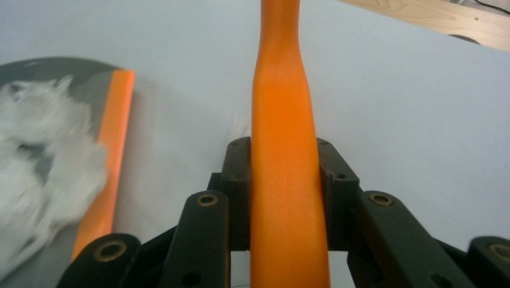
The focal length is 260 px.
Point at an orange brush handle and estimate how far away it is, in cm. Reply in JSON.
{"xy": [289, 243], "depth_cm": 7.4}
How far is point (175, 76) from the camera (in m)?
0.248
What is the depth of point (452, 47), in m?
0.244
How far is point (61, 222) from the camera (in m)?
0.165
